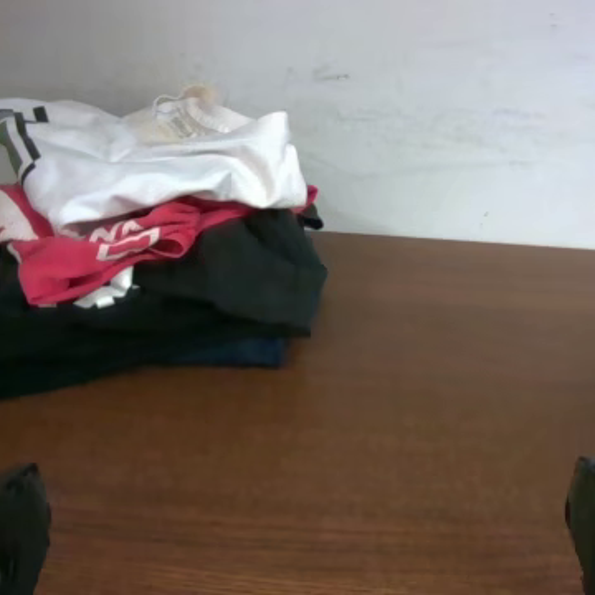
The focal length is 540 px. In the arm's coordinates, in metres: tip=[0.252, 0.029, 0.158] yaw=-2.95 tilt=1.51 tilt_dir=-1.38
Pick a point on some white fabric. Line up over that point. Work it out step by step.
White fabric: at (118, 164)
Going straight down, the gripper lands: below the picture
Error right in the picture: about -0.134 m
Error up in the picture: about 0.307 m
Picture right, in the arm's axes = (cos(yaw), sin(yaw)) = (cos(-2.95), sin(-2.95)) = (-0.982, -0.190)
Picture up, in the arm's axes = (-sin(yaw), cos(yaw)) = (0.190, -0.982)
Move = error right * picture right + error up * picture up = -0.134 * (-0.982, -0.190) + 0.307 * (0.190, -0.982) = (0.190, -0.276) m
Goal = tip + move = (0.252, 0.029) + (0.190, -0.276) = (0.442, -0.247) m
Length of the move = sqrt(0.190^2 + (-0.276)^2) = 0.335 m
Already lined up (within 0.02 m)? 0.335 >= 0.02, so no
